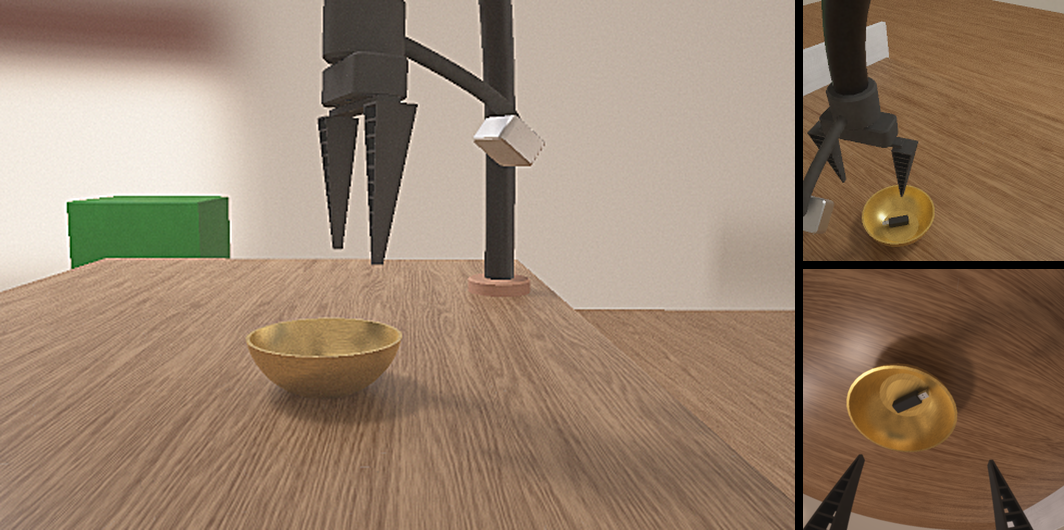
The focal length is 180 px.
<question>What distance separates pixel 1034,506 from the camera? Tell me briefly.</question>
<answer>Maybe 20.2 inches.</answer>
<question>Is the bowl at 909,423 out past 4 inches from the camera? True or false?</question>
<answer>true</answer>
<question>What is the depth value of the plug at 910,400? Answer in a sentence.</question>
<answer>It's about 8.6 inches away.</answer>
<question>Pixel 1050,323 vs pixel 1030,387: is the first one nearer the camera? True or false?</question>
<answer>true</answer>
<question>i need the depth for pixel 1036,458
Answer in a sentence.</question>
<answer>I'd estimate 12.7 inches.</answer>
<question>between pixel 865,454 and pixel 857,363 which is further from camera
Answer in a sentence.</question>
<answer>Pixel 865,454 is further away.</answer>
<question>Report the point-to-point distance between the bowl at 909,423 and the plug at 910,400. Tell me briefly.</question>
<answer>Best guess: 1.8 inches.</answer>
